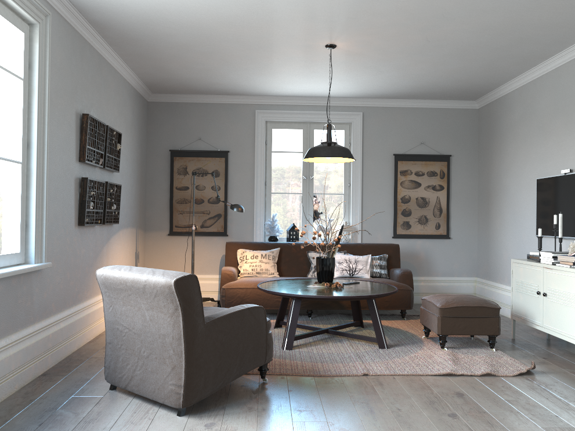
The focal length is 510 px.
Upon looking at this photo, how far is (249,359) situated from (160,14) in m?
2.78

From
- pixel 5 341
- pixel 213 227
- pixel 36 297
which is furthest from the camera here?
pixel 213 227

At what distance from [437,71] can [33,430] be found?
16.3 feet

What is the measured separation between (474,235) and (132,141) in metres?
4.61

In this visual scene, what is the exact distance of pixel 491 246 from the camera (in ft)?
21.5

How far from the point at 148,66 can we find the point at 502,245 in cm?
462

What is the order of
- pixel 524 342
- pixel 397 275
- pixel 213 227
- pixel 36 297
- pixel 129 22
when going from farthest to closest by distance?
1. pixel 213 227
2. pixel 397 275
3. pixel 524 342
4. pixel 129 22
5. pixel 36 297

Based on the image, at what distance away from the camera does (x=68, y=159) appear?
163 inches

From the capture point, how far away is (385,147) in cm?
696

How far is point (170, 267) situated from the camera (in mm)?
6823

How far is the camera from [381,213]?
6.94 metres

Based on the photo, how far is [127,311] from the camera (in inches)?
123

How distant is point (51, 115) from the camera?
3.81 m

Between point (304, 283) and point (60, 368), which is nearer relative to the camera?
point (60, 368)

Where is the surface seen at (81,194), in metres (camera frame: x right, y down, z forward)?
(-1.75, -0.18, 4.37)

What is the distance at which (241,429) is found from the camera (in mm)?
2700

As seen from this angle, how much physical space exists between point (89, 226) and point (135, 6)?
6.39 feet

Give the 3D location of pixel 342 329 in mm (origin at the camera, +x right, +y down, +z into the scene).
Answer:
(544, 1134, 5137)

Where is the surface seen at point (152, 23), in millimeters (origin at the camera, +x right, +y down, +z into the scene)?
(-1132, -1615, 4317)

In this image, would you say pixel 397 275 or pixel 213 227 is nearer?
pixel 397 275

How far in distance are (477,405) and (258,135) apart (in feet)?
15.2

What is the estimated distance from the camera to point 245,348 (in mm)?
3202

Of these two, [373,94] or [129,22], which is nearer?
[129,22]
